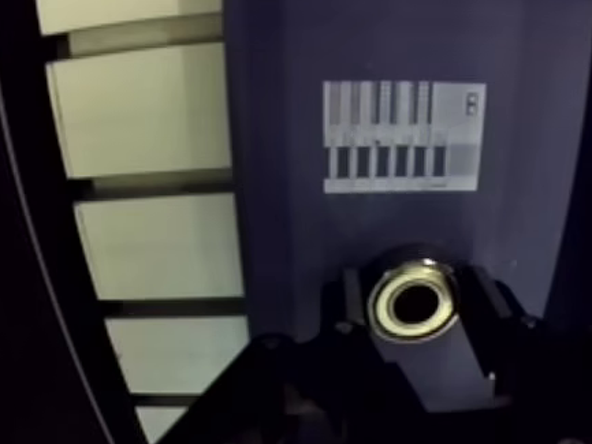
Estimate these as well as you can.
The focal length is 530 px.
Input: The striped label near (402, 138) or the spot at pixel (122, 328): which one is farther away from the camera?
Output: the spot at pixel (122, 328)
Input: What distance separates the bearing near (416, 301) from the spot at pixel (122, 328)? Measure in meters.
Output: about 0.113 meters
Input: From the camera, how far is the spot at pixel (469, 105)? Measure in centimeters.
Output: about 15.2 centimeters
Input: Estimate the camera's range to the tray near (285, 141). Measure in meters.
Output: about 0.156 meters
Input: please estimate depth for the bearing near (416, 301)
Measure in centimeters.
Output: about 17.7 centimeters
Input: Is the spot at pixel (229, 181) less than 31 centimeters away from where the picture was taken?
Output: yep
